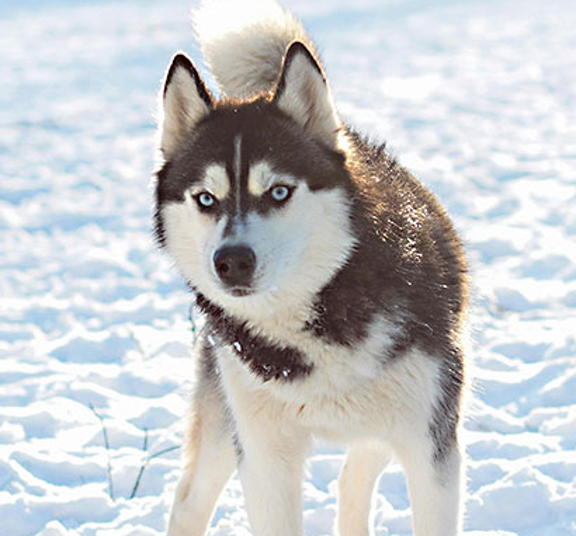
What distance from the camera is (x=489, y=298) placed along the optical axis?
5.24m

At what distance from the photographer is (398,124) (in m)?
8.13

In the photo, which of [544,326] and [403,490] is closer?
[403,490]

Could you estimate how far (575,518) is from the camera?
3.48 meters

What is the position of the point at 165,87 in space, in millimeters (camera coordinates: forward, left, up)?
(2970, 300, 441)

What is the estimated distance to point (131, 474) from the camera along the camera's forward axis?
3.95 m

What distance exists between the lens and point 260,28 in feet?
10.7

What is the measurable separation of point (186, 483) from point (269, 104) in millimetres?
1074

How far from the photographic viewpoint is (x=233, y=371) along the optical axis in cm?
284

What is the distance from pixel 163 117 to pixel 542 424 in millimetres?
1841

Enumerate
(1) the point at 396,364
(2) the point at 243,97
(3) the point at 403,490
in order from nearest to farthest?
(1) the point at 396,364 → (2) the point at 243,97 → (3) the point at 403,490

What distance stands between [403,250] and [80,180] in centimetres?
473

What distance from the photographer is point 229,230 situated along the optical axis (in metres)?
2.67

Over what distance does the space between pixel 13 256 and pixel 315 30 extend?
602 cm

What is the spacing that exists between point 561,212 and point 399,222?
11.8ft

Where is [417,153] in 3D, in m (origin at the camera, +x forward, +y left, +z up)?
(7.39, -0.79, 0.69)

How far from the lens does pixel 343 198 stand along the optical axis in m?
2.79

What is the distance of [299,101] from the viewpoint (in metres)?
2.86

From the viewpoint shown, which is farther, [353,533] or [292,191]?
[353,533]

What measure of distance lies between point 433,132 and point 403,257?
17.0 ft

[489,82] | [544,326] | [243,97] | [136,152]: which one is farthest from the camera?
[489,82]

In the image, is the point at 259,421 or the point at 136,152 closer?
the point at 259,421

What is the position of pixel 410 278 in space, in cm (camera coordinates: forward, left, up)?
(282, -29, -2)
